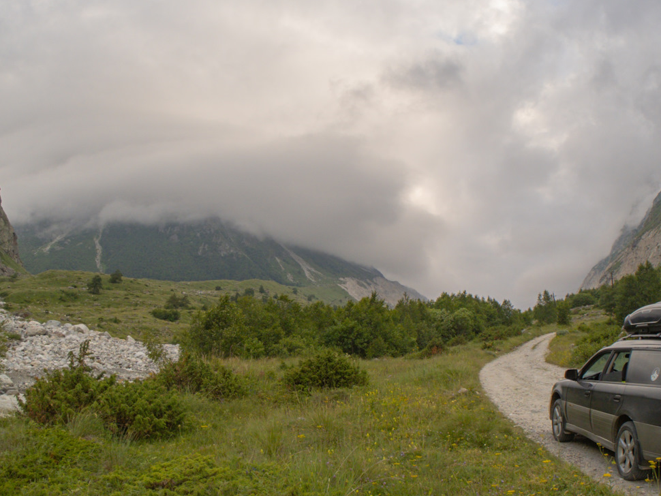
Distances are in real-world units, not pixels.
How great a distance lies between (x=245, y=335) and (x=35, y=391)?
22287mm

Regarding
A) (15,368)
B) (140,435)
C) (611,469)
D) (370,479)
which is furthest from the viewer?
(15,368)

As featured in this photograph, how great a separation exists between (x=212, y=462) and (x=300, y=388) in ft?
31.7

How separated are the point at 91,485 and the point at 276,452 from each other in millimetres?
3199

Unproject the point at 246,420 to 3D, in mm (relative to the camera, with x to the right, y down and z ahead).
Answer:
(-2036, 4218, 13518)

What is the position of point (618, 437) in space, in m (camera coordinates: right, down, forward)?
(4.70, 3.12, 9.07)

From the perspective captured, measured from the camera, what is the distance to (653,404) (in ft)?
26.8

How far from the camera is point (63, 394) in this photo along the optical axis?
1271cm

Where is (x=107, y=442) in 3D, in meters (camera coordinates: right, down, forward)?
(-4.26, 3.74, 10.65)

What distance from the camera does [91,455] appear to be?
920cm

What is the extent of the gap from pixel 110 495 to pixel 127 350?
36408 millimetres

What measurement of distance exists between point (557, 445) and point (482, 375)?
56.0ft

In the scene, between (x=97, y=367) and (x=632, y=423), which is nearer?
(x=632, y=423)

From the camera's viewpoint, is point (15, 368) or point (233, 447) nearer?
point (233, 447)

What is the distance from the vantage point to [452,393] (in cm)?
1941

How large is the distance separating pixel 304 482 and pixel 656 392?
209 inches

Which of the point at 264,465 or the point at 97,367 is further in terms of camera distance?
the point at 97,367

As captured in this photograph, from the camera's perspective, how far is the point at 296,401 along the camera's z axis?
16.4 meters

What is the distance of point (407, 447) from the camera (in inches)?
397

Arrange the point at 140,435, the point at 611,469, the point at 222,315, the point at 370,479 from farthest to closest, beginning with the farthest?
the point at 222,315 → the point at 140,435 → the point at 611,469 → the point at 370,479

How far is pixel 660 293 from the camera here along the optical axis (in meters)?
74.5

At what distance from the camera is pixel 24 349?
35.0 m

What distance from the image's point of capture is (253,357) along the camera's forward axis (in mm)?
32031
